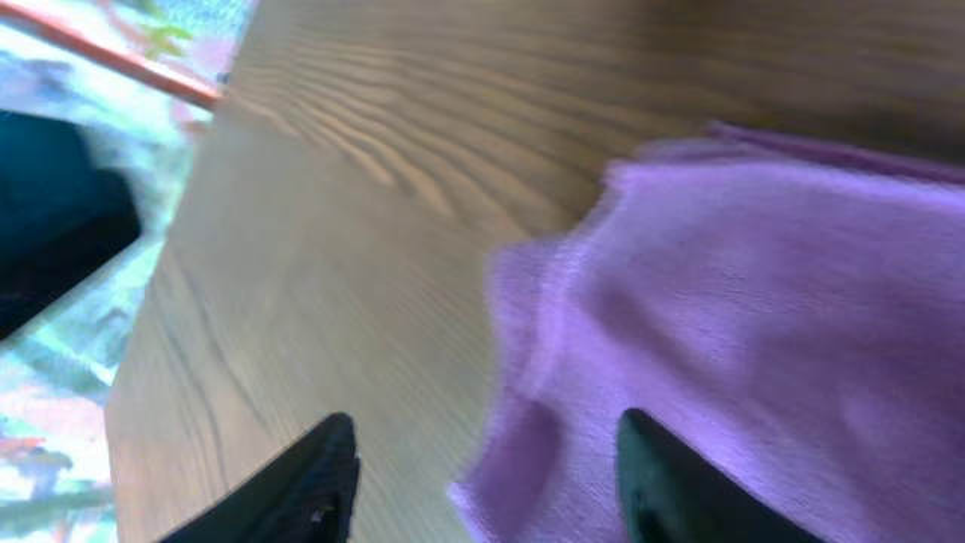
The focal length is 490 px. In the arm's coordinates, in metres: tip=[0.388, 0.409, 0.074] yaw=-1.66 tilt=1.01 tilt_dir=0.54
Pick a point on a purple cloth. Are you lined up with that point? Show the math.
Purple cloth: pixel (742, 306)
Spot straight below the gripper: (657, 445)
Gap right in the image ~ 0.033 m
Gap up in the image ~ 0.036 m
Image right, in the arm's axes = (cos(yaw), sin(yaw)) = (cos(-1.66), sin(-1.66)) = (-0.089, -0.996)
Image up, in the arm's axes = (-sin(yaw), cos(yaw)) = (0.996, -0.089)
Move = gap right * image right + gap up * image up = 0.033 * (-0.089, -0.996) + 0.036 * (0.996, -0.089) = (0.033, -0.036) m
New position = tip + move = (0.388, 0.409) + (0.033, -0.036) = (0.421, 0.373) m
Length of the move = sqrt(0.033**2 + (-0.036)**2) = 0.049 m
Lined up (within 0.02 m)? 0.049 >= 0.02, so no
